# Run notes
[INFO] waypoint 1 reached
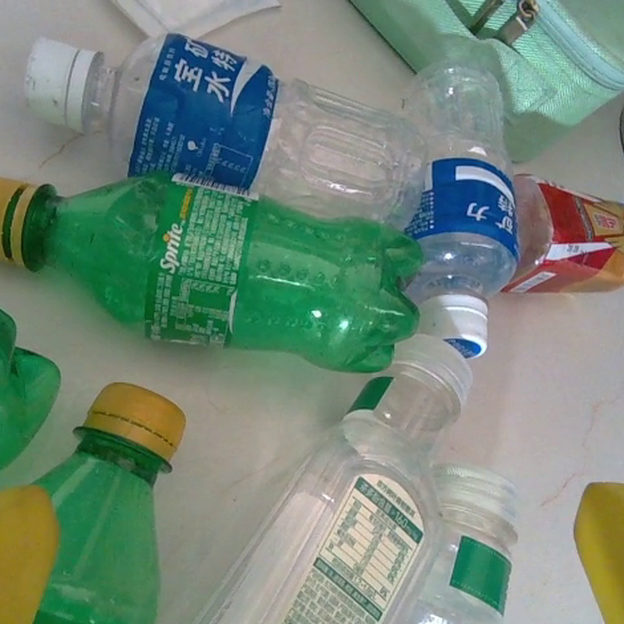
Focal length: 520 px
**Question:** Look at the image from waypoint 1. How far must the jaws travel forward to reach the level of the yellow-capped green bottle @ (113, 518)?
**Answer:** 3.9 cm

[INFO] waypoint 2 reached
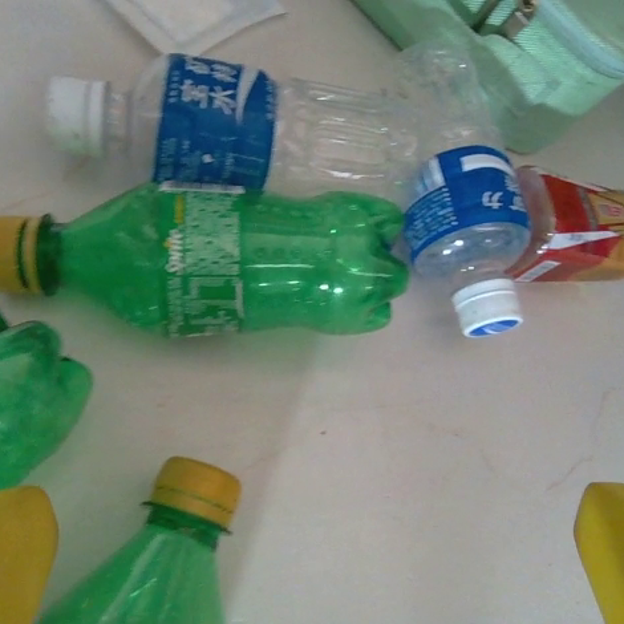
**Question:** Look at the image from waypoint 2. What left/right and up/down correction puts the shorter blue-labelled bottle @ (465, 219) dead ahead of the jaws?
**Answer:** right 7.3 cm / up 0.6 cm

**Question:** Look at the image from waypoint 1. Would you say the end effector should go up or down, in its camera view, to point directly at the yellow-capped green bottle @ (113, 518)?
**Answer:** down

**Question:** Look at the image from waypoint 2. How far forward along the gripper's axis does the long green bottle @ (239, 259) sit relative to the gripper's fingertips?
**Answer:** 11.0 cm

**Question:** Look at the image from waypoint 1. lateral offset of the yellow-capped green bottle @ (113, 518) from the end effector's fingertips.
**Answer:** left 5.7 cm

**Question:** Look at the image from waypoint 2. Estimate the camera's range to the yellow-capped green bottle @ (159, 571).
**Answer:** 15.7 cm

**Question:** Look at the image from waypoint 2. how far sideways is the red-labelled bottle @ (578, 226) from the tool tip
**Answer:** right 14.3 cm

